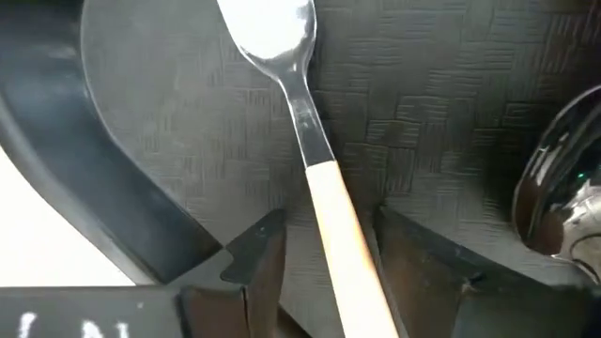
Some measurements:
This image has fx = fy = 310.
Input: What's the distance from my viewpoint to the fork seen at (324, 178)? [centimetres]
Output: The fork seen at (324, 178) sits about 9.4 centimetres away.
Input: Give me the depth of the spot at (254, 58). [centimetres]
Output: It's 9.2 centimetres away.
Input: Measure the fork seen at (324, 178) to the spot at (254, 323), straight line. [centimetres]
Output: approx 4.5 centimetres
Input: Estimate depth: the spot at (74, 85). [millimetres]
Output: Somewhere near 106 millimetres.
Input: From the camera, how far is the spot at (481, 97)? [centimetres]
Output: Roughly 8.9 centimetres from the viewpoint.
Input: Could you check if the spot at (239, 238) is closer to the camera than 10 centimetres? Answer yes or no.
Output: Yes
